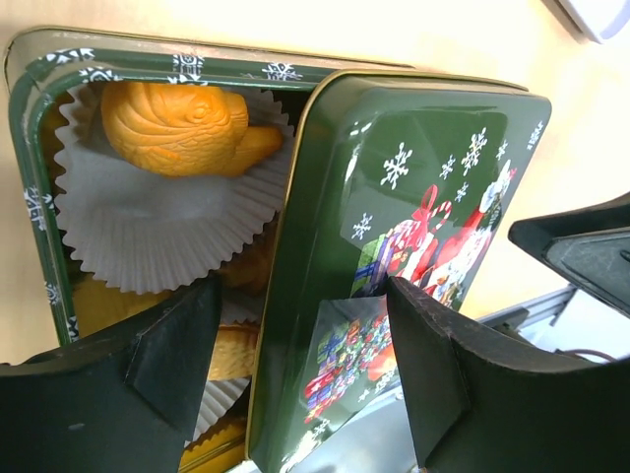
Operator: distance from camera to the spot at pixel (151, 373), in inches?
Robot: About 3.6in from the camera.
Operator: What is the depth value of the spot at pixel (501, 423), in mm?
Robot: Approximately 62mm.
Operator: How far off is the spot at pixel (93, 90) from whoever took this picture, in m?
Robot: It's 0.095m away.
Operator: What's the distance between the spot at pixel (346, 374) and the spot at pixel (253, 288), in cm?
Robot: roughly 5.4cm
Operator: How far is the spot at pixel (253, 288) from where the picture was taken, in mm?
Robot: Close to 151mm.
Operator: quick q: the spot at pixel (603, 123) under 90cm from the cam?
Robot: Yes
